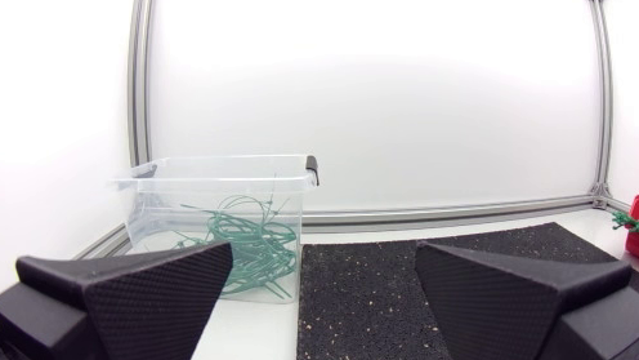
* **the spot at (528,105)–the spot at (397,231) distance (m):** 0.487
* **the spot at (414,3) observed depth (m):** 0.544
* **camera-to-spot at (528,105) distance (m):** 0.606
